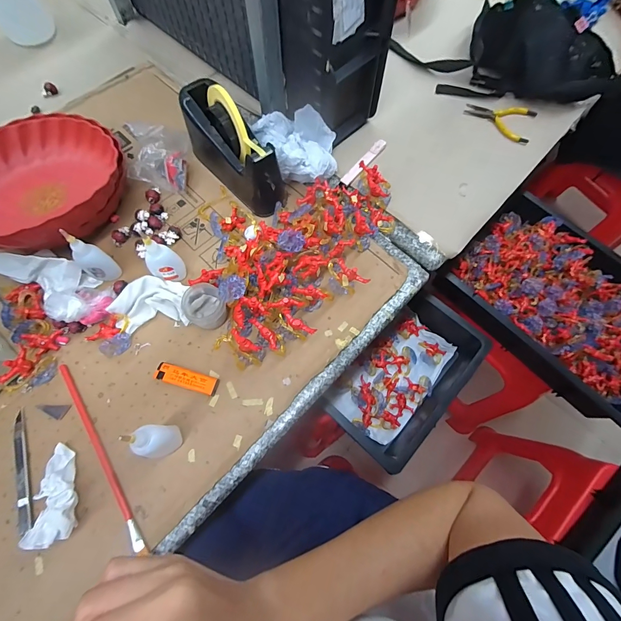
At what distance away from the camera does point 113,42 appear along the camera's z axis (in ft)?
2.376

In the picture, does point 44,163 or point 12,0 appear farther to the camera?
point 12,0

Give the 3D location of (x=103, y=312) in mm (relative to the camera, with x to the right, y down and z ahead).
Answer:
(-286, 3, 462)

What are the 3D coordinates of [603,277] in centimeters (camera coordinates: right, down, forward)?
(63.0, -7.2, 71.8)

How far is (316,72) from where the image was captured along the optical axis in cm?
46.4

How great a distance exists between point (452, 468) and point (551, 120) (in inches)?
39.85

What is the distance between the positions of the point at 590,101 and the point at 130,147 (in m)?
0.878

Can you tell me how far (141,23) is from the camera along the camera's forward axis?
733 millimetres

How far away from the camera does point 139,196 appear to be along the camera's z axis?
1.878 ft

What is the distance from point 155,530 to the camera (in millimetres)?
384

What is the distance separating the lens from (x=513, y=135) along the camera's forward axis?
0.608 m

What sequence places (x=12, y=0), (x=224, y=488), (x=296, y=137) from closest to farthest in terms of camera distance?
(x=224, y=488) → (x=296, y=137) → (x=12, y=0)

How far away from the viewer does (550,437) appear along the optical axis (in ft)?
4.187

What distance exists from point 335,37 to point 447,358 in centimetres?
59.4

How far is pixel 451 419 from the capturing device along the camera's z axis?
1126mm

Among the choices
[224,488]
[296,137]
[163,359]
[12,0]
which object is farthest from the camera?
[12,0]

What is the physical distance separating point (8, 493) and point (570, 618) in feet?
1.792

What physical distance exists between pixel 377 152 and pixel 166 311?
435 mm

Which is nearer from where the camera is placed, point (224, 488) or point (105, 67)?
point (224, 488)

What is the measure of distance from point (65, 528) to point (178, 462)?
125mm

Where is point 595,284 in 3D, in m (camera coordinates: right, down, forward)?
(0.615, -0.056, 0.722)

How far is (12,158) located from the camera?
1.762 feet

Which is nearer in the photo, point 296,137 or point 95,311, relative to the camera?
point 95,311
